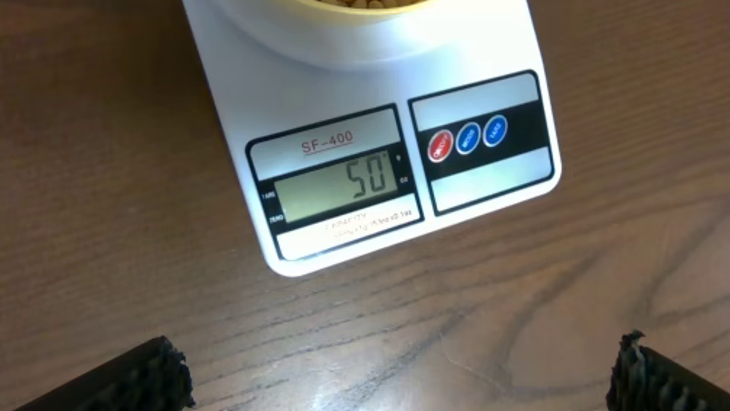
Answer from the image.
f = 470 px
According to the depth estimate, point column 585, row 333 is 25 centimetres from the camera.
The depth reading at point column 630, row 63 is 26 centimetres.
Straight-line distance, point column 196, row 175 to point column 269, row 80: 5 centimetres.
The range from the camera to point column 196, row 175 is 22 centimetres.
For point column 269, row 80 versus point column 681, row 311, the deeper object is point column 681, row 311.
